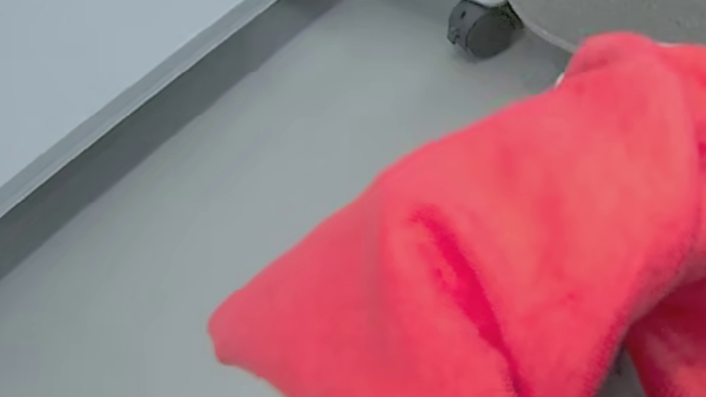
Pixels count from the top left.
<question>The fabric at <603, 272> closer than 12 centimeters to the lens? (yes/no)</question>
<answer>yes</answer>
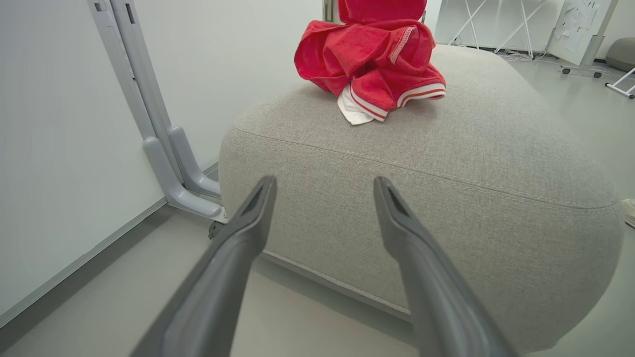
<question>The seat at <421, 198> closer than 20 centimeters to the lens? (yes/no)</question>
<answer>no</answer>
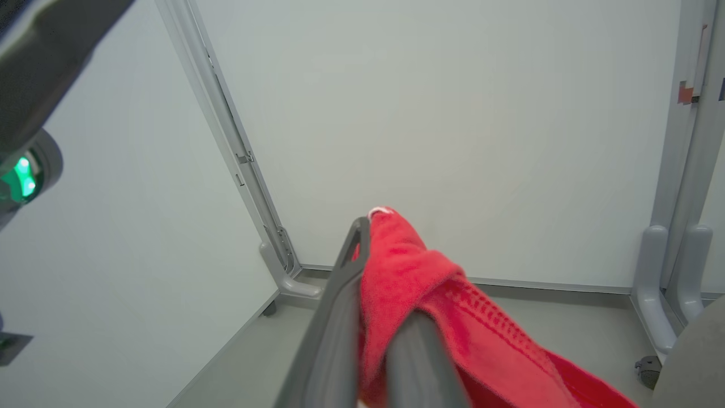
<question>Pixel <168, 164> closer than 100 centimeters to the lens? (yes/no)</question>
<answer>yes</answer>
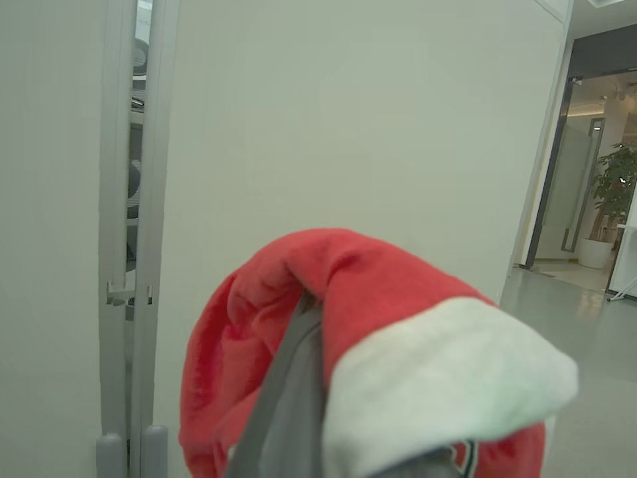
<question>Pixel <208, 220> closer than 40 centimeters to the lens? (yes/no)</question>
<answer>no</answer>
